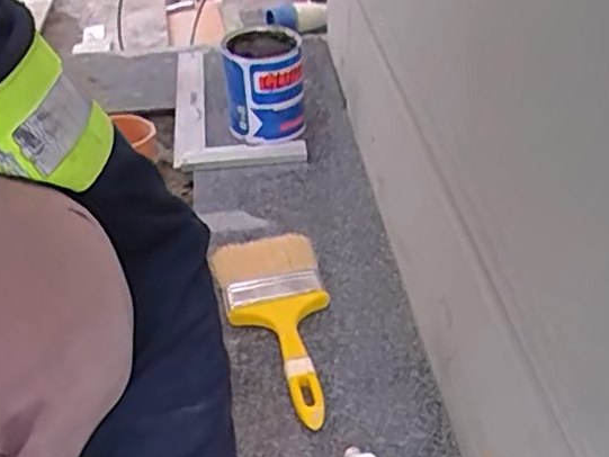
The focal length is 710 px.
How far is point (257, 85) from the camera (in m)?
0.888
